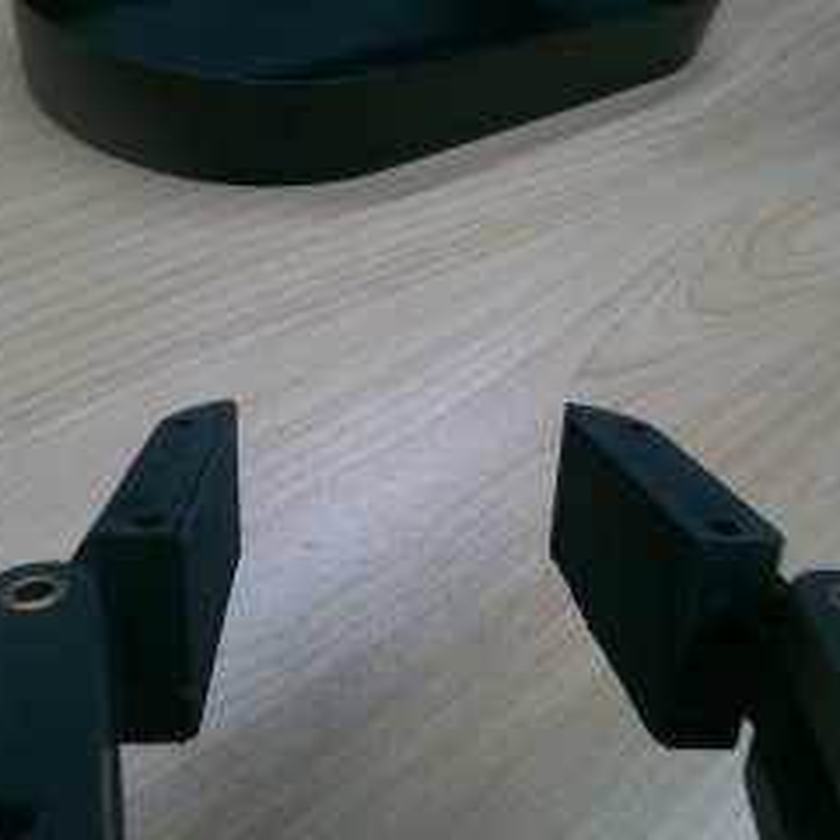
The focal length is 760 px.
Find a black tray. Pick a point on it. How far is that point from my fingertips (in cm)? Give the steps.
Where the fingertips would meet: at (390, 471), depth ≈ 11.4 cm
Black tray: at (239, 92), depth ≈ 20.0 cm
Forward = object depth - fingertip depth = 20.0 - 11.4 = 8.6 cm
Right of the fingertips ≈ -3.2 cm
Down from the fingertips ≈ -9.4 cm
Total distance = √(forward² + right² + down²) = √(8.6² + (-3.2)² + (-9.4)²) = 13.1 cm
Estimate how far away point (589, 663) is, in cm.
13.7
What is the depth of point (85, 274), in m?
0.189
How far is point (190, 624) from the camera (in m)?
0.076
